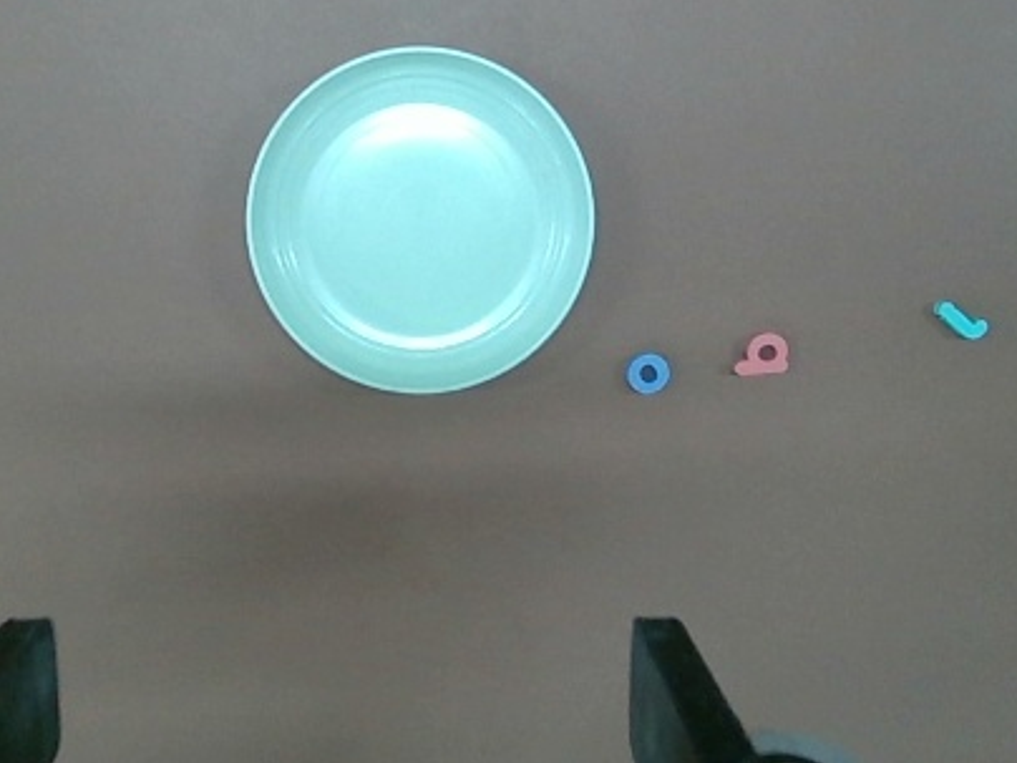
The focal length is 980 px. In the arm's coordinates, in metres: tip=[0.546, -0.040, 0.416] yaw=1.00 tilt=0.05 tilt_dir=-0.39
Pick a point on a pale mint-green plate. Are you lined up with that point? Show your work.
Pale mint-green plate: pixel (419, 215)
Spot straight below the gripper: (384, 279)
Offset right in the picture ~ 0.021 m
Offset up in the picture ~ 0.037 m
Picture right, in the arm's axes = (cos(yaw), sin(yaw)) = (cos(1.00), sin(1.00)) = (0.540, 0.841)
Picture up, in the arm's axes = (-sin(yaw), cos(yaw)) = (-0.841, 0.540)
Move = offset right * picture right + offset up * picture up = 0.021 * (0.540, 0.841) + 0.037 * (-0.841, 0.540) = (-0.020, 0.038) m
Target = tip + move = (0.546, -0.040) + (-0.020, 0.038) = (0.526, -0.002) m
Length of the move = sqrt((-0.020)**2 + 0.038**2) = 0.043 m
Lined up (within 0.02 m)? 0.043 >= 0.02, so no
